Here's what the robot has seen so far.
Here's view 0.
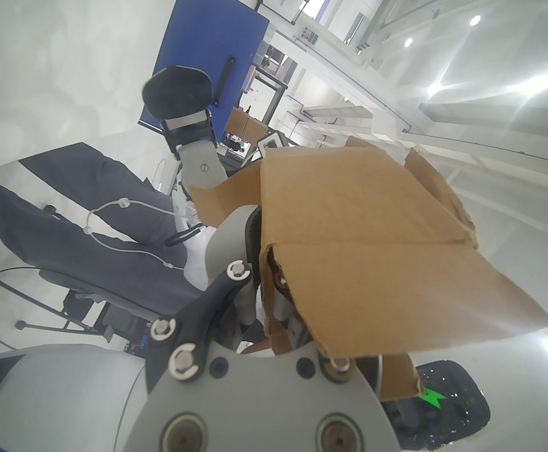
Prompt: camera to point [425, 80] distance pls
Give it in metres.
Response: 5.56 m

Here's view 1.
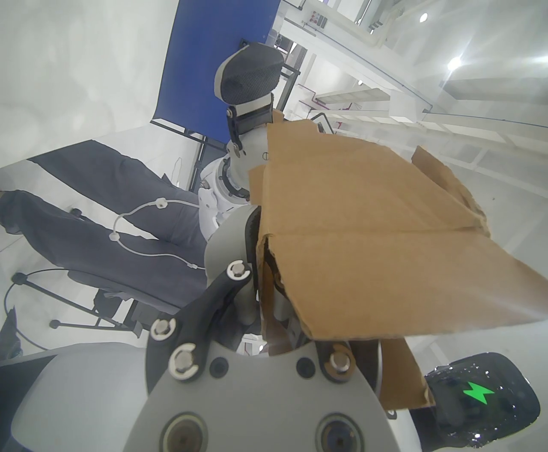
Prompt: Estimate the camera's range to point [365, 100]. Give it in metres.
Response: 8.00 m

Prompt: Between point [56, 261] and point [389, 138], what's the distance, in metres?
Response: 10.04 m

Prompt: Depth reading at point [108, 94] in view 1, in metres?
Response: 0.29 m

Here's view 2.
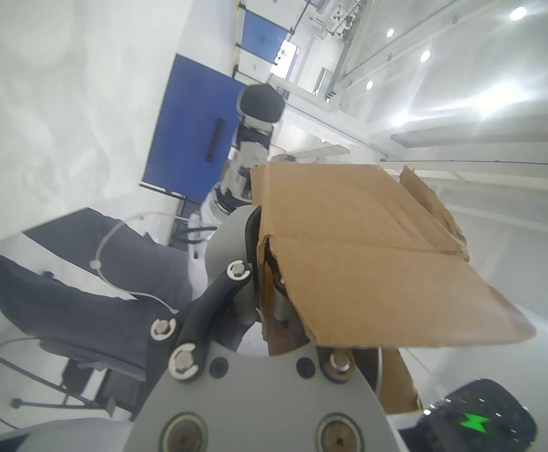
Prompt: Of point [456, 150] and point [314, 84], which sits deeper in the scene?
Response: point [314, 84]

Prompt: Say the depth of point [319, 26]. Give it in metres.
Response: 6.02 m

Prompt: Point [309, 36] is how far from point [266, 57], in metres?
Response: 2.52 m

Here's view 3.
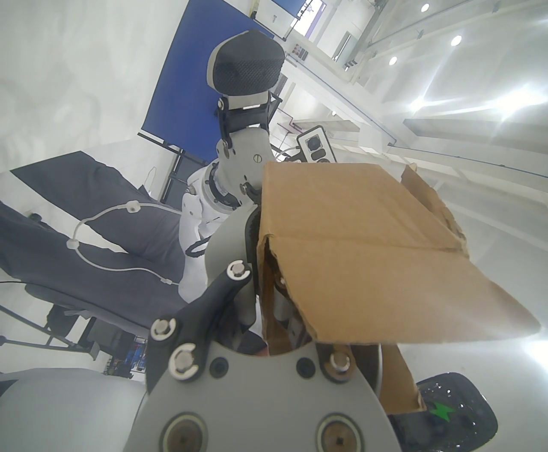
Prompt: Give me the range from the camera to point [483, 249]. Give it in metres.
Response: 5.44 m

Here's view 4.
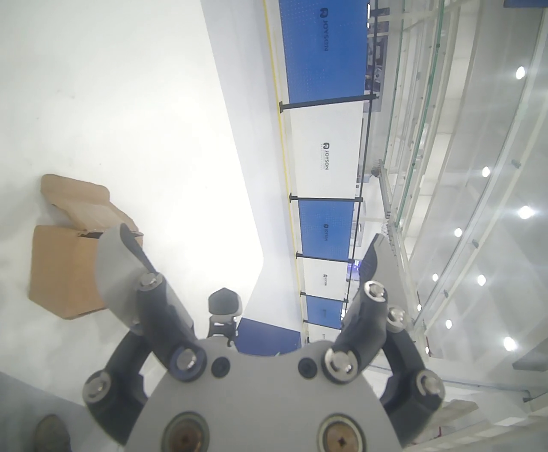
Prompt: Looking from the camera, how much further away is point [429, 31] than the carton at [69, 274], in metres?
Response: 4.24 m

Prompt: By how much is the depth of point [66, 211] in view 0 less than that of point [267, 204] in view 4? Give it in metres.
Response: 1.44 m

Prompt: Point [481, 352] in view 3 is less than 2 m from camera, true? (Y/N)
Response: N

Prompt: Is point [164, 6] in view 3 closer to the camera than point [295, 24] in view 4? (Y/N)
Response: Y

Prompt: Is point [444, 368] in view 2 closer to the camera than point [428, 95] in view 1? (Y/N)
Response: Y

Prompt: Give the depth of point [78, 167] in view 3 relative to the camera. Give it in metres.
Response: 0.55 m

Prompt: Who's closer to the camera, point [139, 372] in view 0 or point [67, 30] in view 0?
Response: point [67, 30] in view 0

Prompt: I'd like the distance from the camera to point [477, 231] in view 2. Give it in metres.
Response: 5.64 m

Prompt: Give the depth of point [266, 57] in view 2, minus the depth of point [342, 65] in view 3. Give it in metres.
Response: -1.53 m

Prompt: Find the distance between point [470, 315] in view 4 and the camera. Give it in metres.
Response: 5.29 m

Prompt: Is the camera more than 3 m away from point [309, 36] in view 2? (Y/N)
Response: Y

